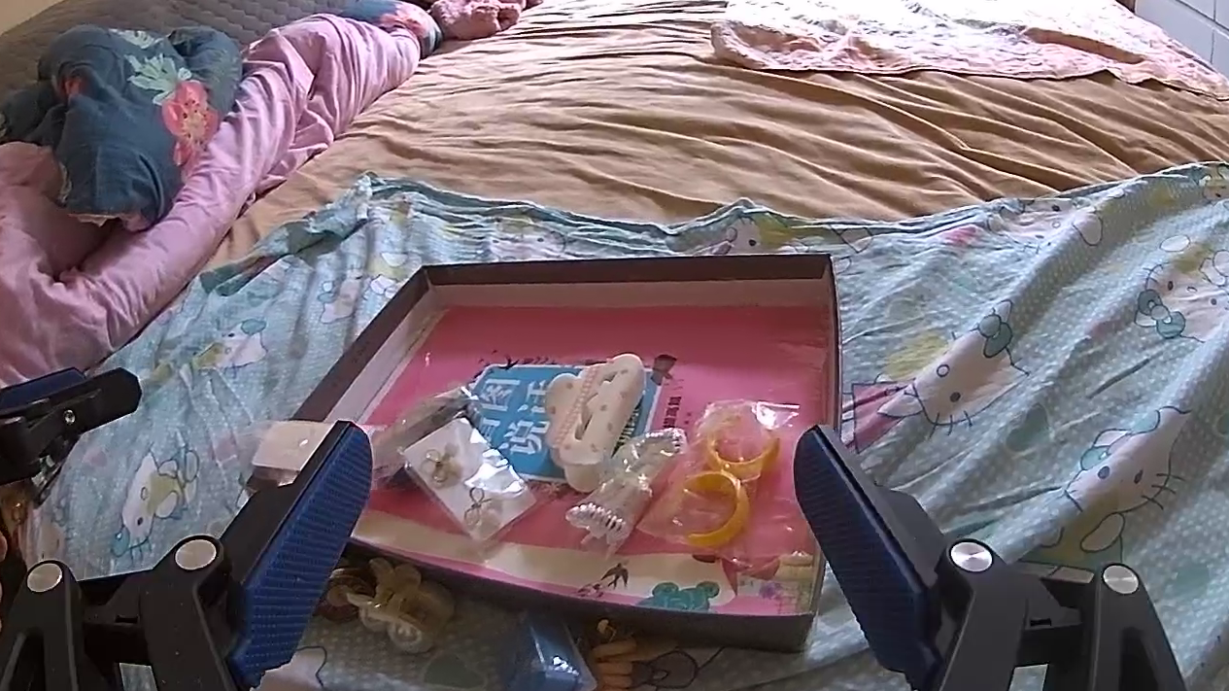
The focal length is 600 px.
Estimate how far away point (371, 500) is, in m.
0.313
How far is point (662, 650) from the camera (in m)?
0.204
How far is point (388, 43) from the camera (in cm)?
120.9
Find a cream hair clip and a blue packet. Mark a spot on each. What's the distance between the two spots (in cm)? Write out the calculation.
Cream hair clip: at (594, 418), depth ~ 29.3 cm
Blue packet: at (550, 671), depth ~ 18.0 cm
Difference across the image ~ 7.3 cm
Depth difference = 29.3 - 18.0 = 11.3 cm
Distance = sqrt(difference across the image**2 + depth difference**2) = sqrt(7.3**2 + 11.3**2) = 13.5 cm
